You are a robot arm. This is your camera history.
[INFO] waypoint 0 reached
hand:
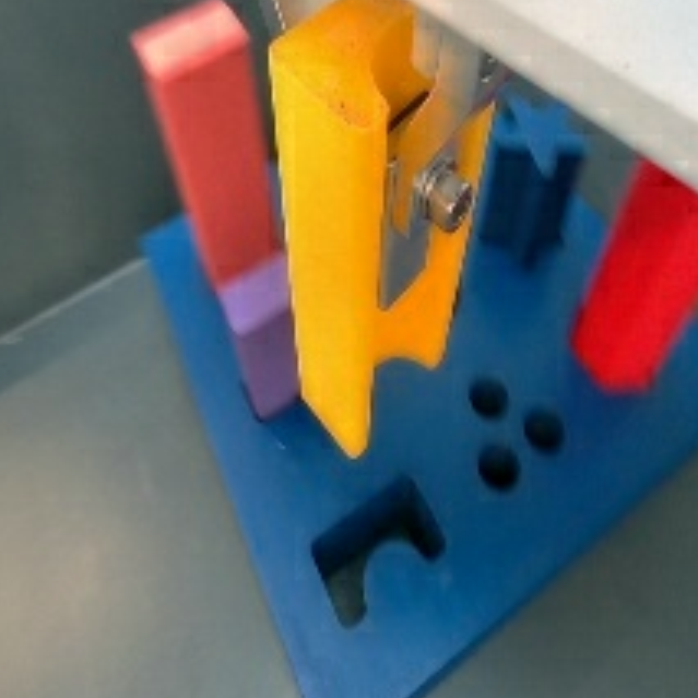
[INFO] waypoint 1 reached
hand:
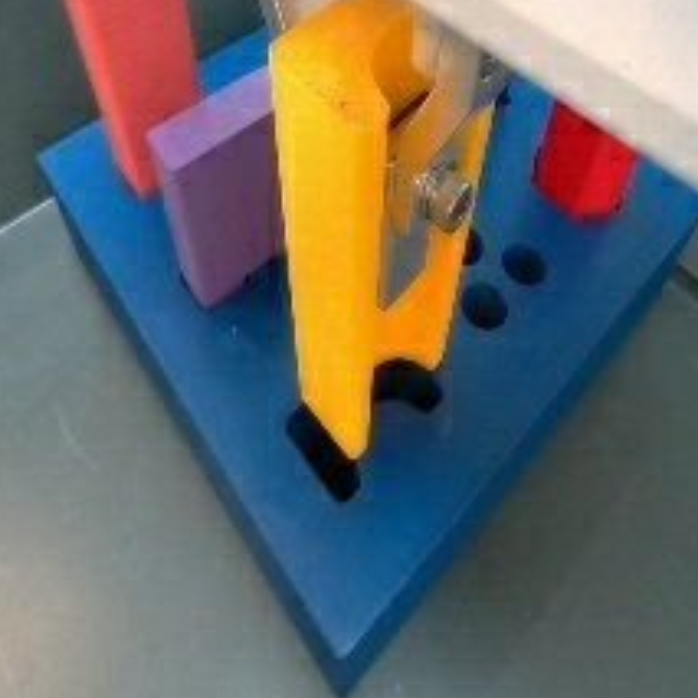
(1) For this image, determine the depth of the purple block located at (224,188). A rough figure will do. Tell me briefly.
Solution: About 178 millimeters from the camera.
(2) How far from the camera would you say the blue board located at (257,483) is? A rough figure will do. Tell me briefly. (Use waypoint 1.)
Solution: Somewhere near 167 millimeters.
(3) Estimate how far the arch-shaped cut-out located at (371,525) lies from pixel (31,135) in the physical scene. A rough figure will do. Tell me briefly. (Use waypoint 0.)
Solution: Around 257 millimeters.
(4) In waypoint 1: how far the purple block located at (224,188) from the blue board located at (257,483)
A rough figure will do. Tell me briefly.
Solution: Close to 77 millimeters.
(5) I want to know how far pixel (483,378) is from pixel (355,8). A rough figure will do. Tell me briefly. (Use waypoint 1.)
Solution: About 110 millimeters apart.
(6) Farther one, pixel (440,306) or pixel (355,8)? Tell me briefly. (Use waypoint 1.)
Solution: The farther one is pixel (440,306).
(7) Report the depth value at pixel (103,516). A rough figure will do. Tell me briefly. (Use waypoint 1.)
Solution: Looks like 214 millimeters.
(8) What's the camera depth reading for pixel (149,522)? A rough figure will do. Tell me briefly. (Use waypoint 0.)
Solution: 275 millimeters.
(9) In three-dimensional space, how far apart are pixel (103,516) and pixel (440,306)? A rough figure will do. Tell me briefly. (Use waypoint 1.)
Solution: I'd say 155 millimeters.
